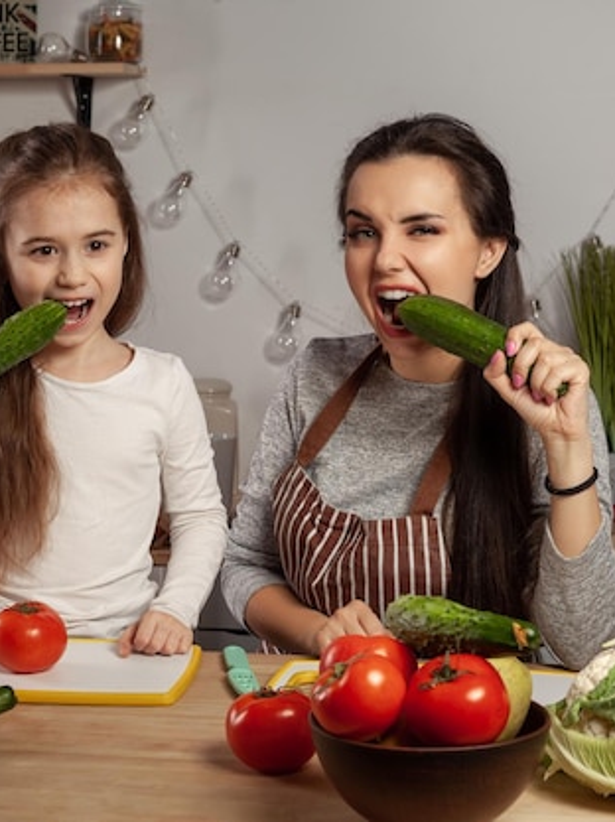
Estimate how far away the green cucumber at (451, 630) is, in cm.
145.8
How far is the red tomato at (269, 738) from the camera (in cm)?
151.1
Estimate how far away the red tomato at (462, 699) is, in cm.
127.0
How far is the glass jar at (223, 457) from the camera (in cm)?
360.7
